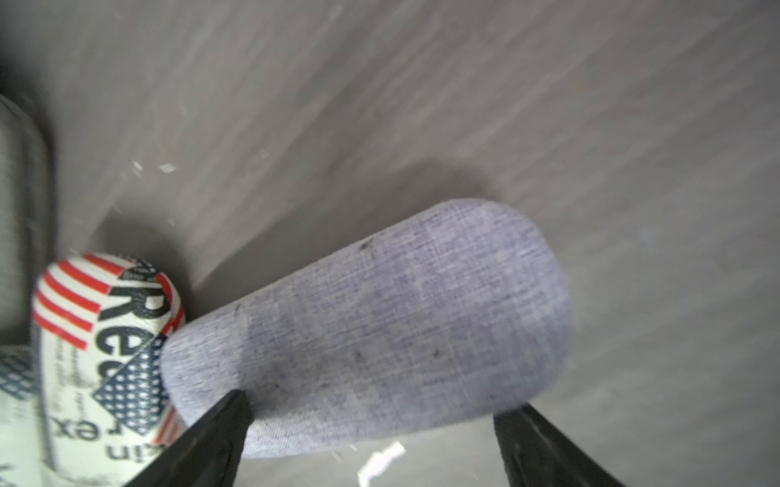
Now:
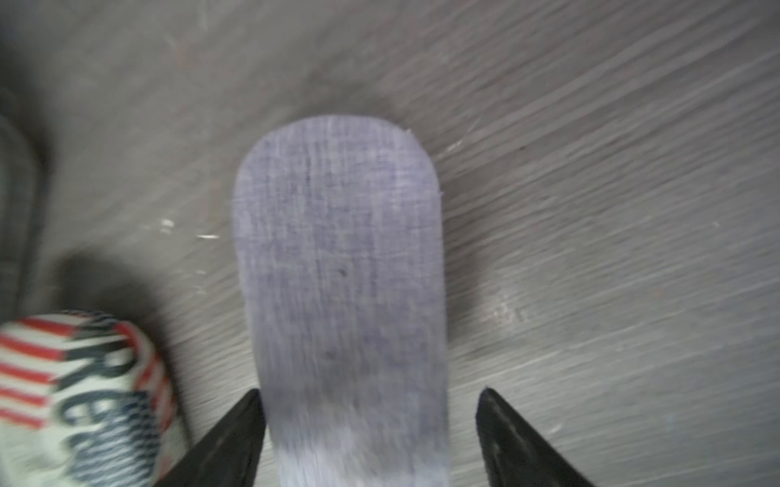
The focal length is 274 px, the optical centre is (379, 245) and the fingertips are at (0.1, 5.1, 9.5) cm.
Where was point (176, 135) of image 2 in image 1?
[131, 86]
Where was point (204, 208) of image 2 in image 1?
[161, 144]
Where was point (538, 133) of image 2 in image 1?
out of view
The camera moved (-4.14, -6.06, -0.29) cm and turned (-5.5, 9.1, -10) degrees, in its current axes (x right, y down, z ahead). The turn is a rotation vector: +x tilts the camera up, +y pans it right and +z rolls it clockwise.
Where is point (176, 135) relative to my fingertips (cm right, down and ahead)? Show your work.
Same point in image 1: (131, 86)
Lens distortion: small
Corrected for the turn = (131, 86) rotated by (5.5, -9.1, 10) degrees = (57, -43)
Shift in y = -43 - 135 = -178 px
Pixels from centre = -43 - 245 = -288 px
Depth = (focal length × move down - pixels from centre × move ahead) / shift = (274 × (-6.06) - (-288) × (-0.29)) / (-178) = (-1660.44 - 83.52) / (-178) = -1743.96 / (-178) = 9.8 cm
Right of the camera ≈ -7.3 cm
Down from the camera ≈ -3.7 cm
From the fingertips = (right, down, depth) - fingertips = (-7.3, -3.7, 9.8) - (0.1, 5.1, 9.5) = (-7.4, -8.8, 0.3) cm
Between the fingers? no
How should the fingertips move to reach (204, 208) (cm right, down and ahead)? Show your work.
Same point in image 1: (161, 144)
Lens distortion: small
Corrected for the turn = (161, 144) rotated by (5.5, -9.1, 10) degrees = (93, 44)
Shift in y = 44 - 208 = -164 px
Pixels from centre = 44 - 245 = -201 px
Depth = (focal length × move down - pixels from centre × move ahead) / shift = (274 × (-6.06) - (-201) × (-0.29)) / (-164) = (-1660.44 - 58.29) / (-164) = -1718.73 / (-164) = 10.5 cm
Right of the camera = (x - centre x) × depth / focal length = (204 - 379) × 10.5 / 274 = -6.7 cm
Down from the camera = (y - centre y) × depth / focal length = (208 - 245) × 10.5 / 274 = -1.4 cm
From the fingertips = (right, down, depth) - fingertips = (-6.7, -1.4, 10.5) - (0.1, 5.1, 9.5) = (-6.8, -6.5, 1.0) cm
Between the fingers? no
